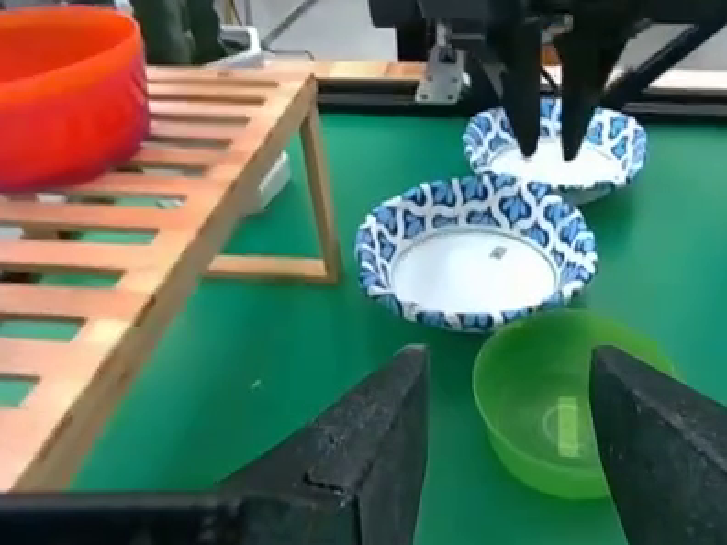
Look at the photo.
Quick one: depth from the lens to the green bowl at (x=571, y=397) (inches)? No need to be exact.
Maybe 15 inches.
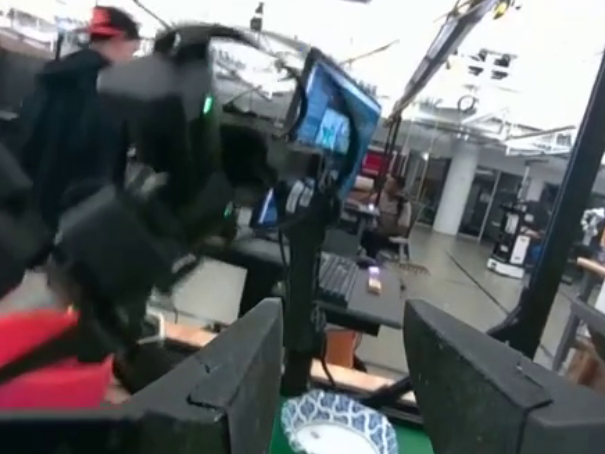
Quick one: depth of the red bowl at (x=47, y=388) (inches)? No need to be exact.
Maybe 12 inches.
